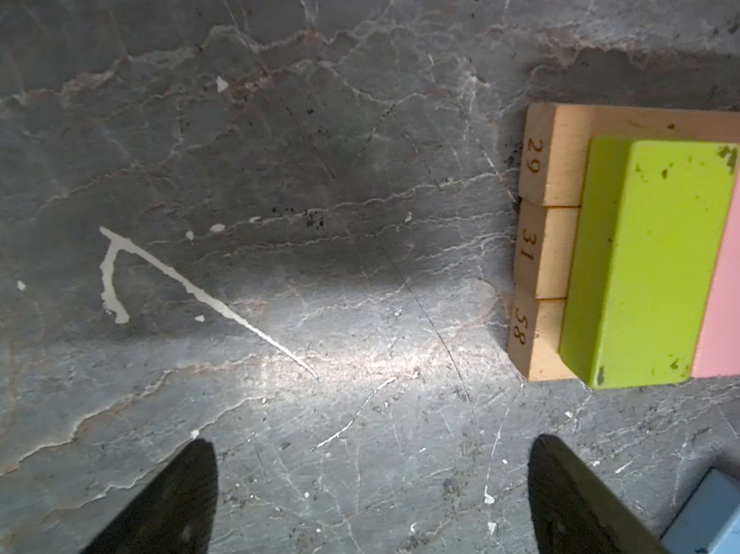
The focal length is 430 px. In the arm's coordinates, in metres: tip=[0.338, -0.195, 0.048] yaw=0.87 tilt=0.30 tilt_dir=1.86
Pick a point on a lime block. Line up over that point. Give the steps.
Lime block: at (641, 266)
Going straight down, the gripper lands at: (349, 373)
Error right in the image ≈ 0.068 m
Error up in the image ≈ 0.038 m
Image right, in the arm's axes = (cos(yaw), sin(yaw)) = (cos(0.87), sin(0.87)) = (0.645, 0.764)
Image up, in the arm's axes = (-sin(yaw), cos(yaw)) = (-0.764, 0.645)
Move = error right × image right + error up × image up = 0.068 × (0.645, 0.764) + 0.038 × (-0.764, 0.645) = (0.015, 0.076) m
New position = tip + move = (0.338, -0.195) + (0.015, 0.076) = (0.353, -0.119) m
Distance to move = √(0.015² + 0.076²) = 0.077 m
Lined up before moving (within 0.02 m)? 0.077 ≥ 0.02, so no
